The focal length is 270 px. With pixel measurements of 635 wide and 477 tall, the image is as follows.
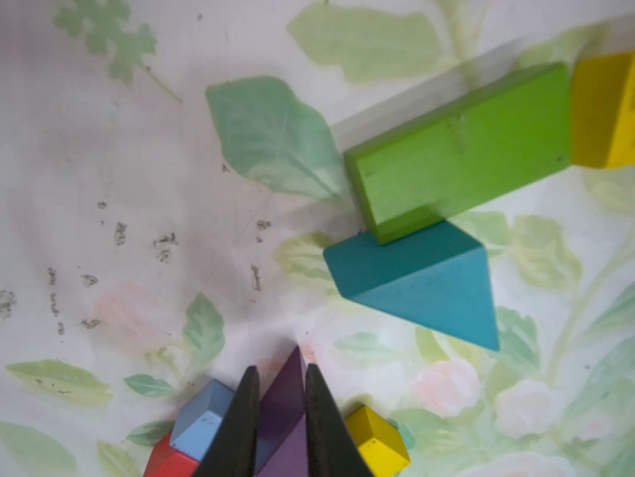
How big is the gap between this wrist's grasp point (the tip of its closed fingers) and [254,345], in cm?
2.7

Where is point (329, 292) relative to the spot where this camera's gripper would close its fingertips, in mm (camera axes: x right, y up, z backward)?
(16, 27, -17)

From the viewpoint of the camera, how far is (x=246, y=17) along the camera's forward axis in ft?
0.240

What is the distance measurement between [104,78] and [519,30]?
0.415 feet

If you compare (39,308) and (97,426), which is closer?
(39,308)

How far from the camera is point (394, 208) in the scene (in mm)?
87

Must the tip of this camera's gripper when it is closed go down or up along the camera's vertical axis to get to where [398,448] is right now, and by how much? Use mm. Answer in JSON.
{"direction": "down", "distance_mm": 48}

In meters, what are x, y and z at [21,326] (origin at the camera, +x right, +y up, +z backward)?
(-0.124, -0.034, -0.097)

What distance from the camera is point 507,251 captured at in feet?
0.383

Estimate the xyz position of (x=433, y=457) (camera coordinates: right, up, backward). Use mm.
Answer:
(64, -116, -164)

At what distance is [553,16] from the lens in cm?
8.7

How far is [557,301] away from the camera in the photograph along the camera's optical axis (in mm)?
131

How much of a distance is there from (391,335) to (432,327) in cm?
4.0

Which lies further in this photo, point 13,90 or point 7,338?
point 7,338

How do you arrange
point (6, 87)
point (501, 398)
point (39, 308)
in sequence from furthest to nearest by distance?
point (501, 398) → point (39, 308) → point (6, 87)

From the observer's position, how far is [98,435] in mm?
126

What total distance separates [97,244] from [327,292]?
0.295 feet

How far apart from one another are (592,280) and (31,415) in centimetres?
26.2

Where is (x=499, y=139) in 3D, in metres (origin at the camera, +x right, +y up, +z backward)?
(0.052, 0.027, -0.084)

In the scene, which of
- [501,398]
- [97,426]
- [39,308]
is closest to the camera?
[39,308]

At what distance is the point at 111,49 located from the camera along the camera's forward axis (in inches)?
2.75

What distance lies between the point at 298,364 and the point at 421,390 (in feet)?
0.227

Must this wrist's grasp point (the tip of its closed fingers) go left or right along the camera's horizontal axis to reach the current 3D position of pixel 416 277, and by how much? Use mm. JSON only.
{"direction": "right", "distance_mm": 40}

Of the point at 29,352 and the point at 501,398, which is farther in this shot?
the point at 501,398

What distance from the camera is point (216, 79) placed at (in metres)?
0.077

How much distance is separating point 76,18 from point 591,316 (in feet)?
0.726

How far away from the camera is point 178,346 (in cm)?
11.2
